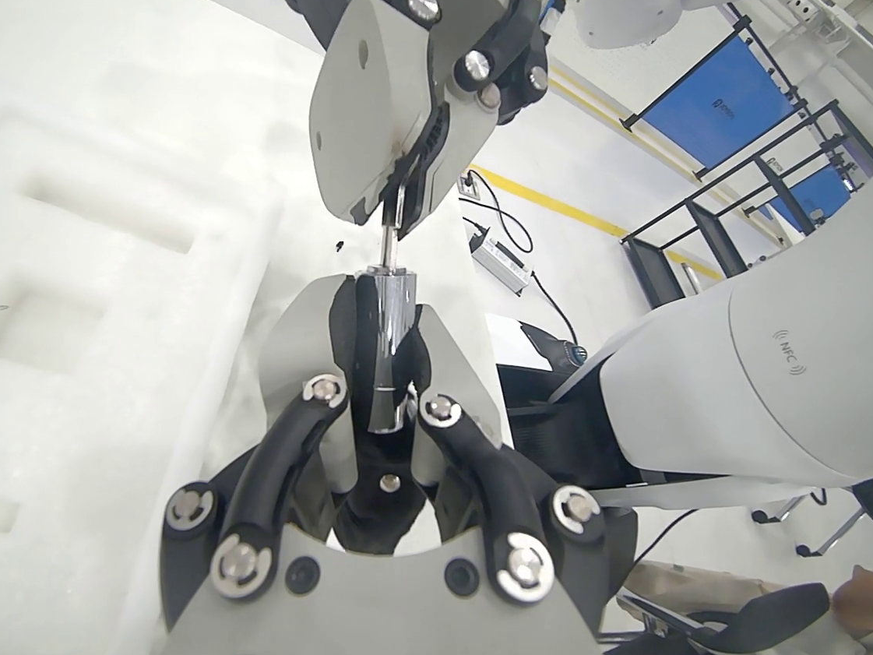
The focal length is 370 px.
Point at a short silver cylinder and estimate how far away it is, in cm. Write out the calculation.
Pixel: (395, 288)
Opposite edges: (387, 269), (387, 432)
Span in the image = 432 - 269 = 163 px
Physical span: about 4.9 cm
Distance from the camera = focal length * physical span / span in the image = 370 * 4.9 / 163 = 11.1 cm
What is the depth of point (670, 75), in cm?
298.8
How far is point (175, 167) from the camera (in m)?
0.263
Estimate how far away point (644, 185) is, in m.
2.815
